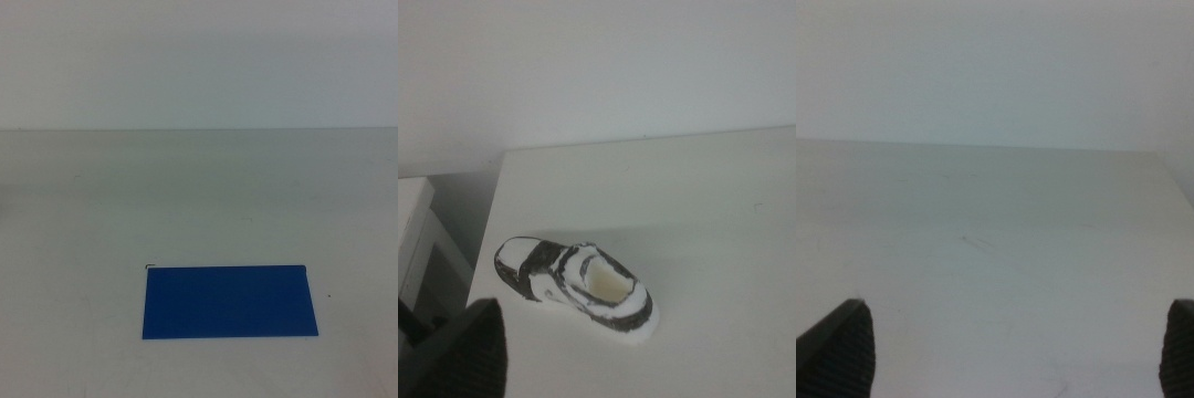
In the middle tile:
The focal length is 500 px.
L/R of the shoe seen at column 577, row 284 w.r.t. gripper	left
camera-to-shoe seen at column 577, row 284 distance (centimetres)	39.1
